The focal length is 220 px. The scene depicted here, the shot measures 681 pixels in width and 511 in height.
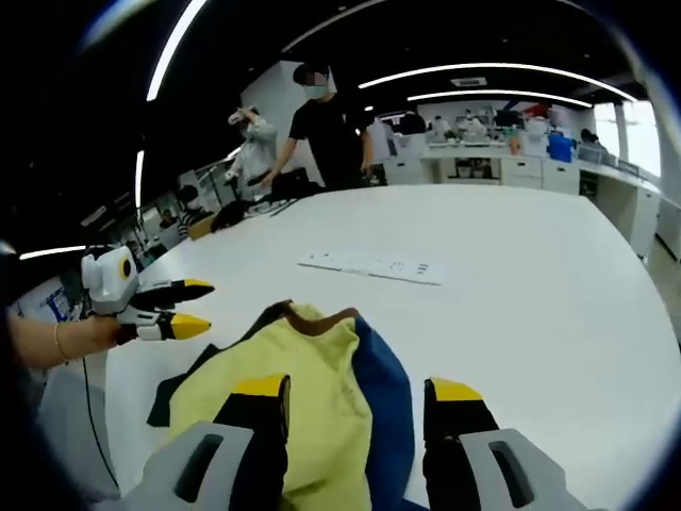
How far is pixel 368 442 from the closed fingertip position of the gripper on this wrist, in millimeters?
71

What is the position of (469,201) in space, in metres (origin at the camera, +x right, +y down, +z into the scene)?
(0.328, -0.201, 0.546)

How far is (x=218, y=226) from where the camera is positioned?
114.0 centimetres

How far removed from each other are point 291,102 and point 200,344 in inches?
111.51

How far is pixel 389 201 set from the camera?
2.261 feet

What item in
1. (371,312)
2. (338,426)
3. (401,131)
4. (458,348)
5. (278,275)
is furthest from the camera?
(401,131)

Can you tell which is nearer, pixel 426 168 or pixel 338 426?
pixel 338 426

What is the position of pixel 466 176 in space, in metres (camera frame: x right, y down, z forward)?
(2.309, -1.968, 3.823)

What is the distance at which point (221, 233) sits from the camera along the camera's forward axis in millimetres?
1046

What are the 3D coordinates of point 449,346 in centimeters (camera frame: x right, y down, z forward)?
(10.1, 7.5, 20.9)

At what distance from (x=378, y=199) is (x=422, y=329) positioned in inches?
23.43

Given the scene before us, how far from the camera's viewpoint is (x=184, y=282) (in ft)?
0.83

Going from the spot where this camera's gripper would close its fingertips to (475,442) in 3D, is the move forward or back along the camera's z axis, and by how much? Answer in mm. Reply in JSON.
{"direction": "back", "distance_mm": 78}

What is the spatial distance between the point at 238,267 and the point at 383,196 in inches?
21.05

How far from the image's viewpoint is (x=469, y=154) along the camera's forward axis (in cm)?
171.5

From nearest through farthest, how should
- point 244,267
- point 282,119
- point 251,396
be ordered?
1. point 251,396
2. point 244,267
3. point 282,119

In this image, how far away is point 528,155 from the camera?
1.33 m

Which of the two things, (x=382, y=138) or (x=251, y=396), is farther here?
(x=382, y=138)

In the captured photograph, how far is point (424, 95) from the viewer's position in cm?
429.2

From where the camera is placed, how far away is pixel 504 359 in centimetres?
17.3

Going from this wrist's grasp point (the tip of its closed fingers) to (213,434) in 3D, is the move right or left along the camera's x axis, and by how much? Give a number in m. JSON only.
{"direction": "left", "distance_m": 0.058}

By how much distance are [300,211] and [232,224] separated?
52.2 cm

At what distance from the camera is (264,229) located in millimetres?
804

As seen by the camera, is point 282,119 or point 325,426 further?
point 282,119

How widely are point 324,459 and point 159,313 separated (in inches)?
9.58

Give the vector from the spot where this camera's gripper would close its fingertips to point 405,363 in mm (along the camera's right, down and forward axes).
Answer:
(43, 34, 81)

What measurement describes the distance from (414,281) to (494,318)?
0.13 meters
